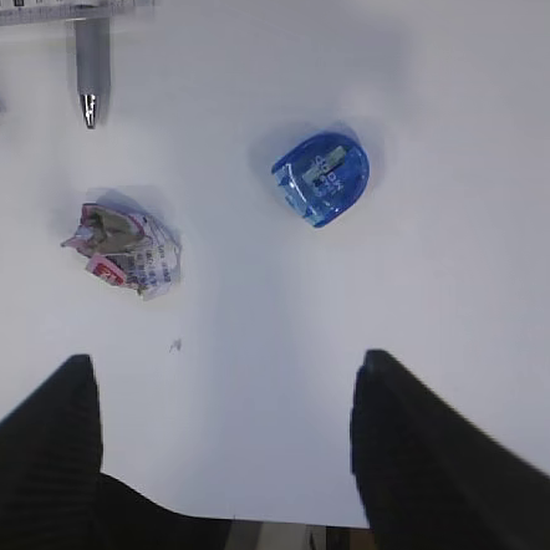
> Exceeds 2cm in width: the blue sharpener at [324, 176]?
Yes
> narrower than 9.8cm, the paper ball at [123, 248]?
Yes
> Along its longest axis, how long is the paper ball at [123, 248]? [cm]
Approximately 6cm
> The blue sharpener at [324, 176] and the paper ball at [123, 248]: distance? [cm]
Approximately 10cm
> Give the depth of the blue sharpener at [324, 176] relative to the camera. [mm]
Approximately 270mm
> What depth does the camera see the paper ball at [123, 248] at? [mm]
Approximately 290mm
